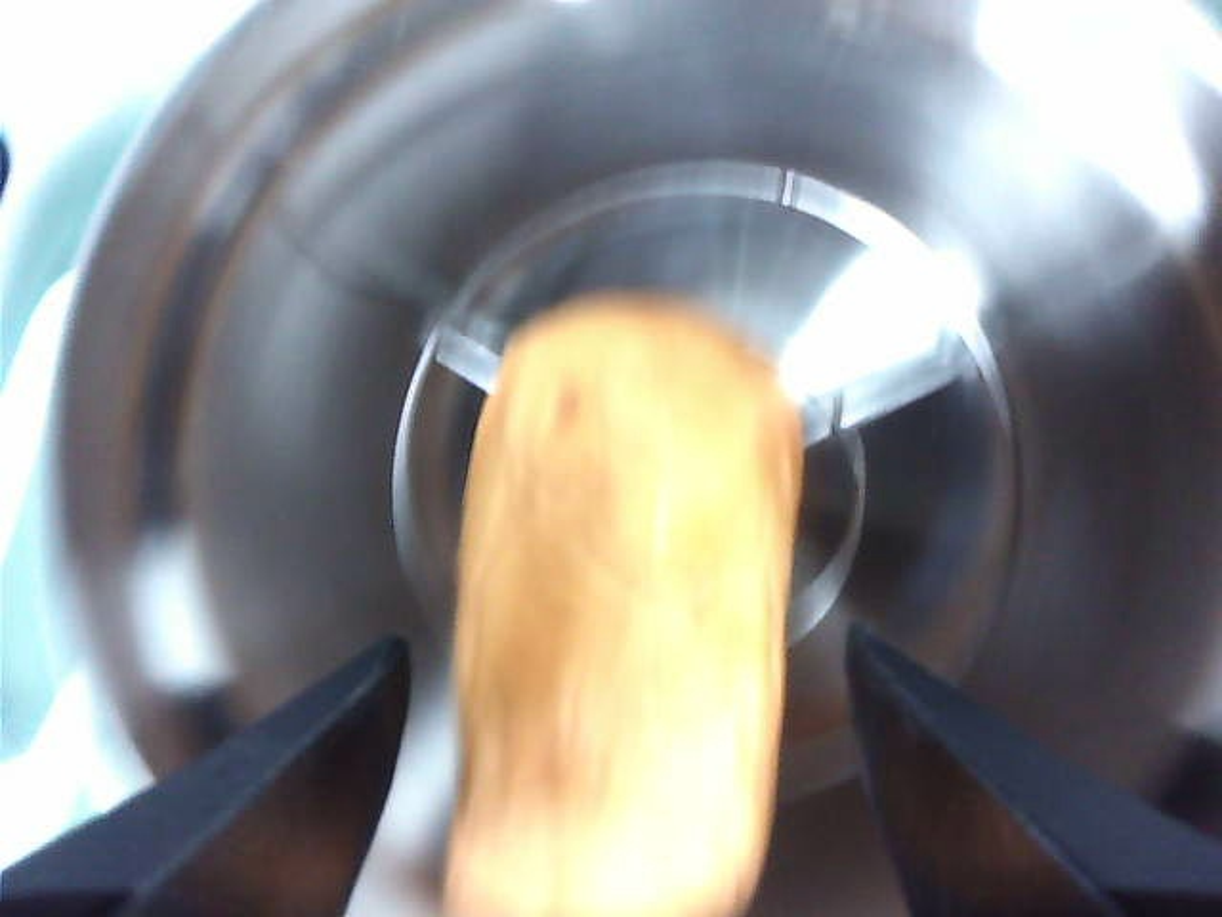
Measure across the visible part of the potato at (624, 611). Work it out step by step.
Real size ≈ 4.3 cm
Edges: (457, 598), (786, 625)
Apparent size = √((786 − 457)² + (625 − 598)²) = 330 px
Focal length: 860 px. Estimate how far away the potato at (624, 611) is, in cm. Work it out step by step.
Depth = focal length × real size / apparent size = 860 × 4.3 / 330 = 11.2 cm
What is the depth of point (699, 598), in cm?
10.5
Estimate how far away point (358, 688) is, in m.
0.104
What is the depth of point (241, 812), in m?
0.079
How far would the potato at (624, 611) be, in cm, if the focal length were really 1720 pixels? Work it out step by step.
Depth = focal length × real size / apparent size = 1720 × 4.3 / 330 = 22.4 cm
